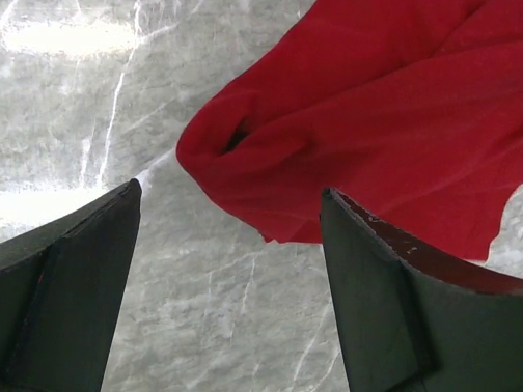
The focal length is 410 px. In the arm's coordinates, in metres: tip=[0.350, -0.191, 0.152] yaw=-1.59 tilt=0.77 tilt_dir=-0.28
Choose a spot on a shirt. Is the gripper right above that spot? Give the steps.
Shirt: pixel (402, 91)
Where the gripper would land: (190, 142)
Gap right in the image ≈ 0.116 m
Gap up in the image ≈ 0.037 m
Image right, in the arm's axes = (cos(yaw), sin(yaw)) = (cos(-1.59), sin(-1.59)) = (-0.019, -1.000)
Image up, in the arm's axes = (-sin(yaw), cos(yaw)) = (1.000, -0.019)
Move = gap right × image right + gap up × image up = 0.116 × (-0.019, -1.000) + 0.037 × (1.000, -0.019) = (0.035, -0.117) m
New position = tip + move = (0.350, -0.191) + (0.035, -0.117) = (0.385, -0.308) m
Distance to move = √(0.035² + (-0.117)²) = 0.122 m
Lined up (within 0.02 m)? 0.122 ≥ 0.02, so no
